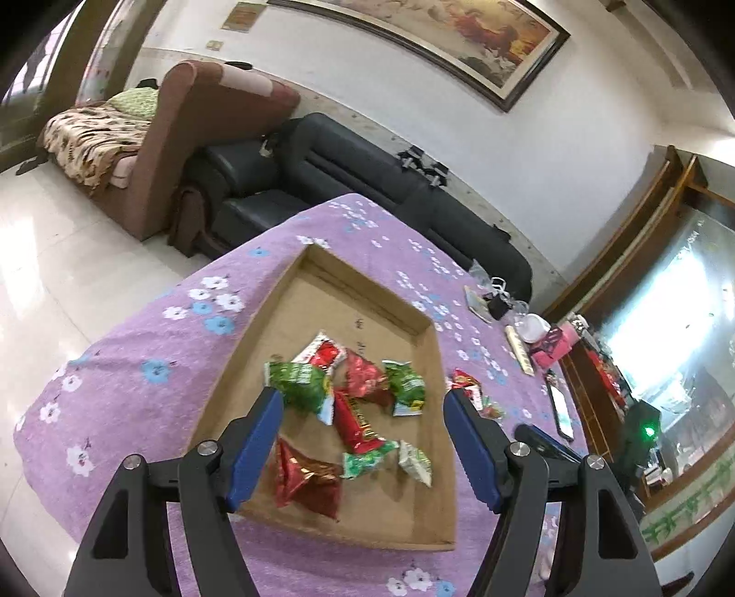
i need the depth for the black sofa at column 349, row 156 1.360 meters.
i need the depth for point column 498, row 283 1.569 meters.
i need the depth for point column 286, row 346 0.251 meters.
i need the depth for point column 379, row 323 0.362 meters.
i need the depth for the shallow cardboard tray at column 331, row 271 0.350 meters.
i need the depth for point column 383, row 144 1.497 meters.
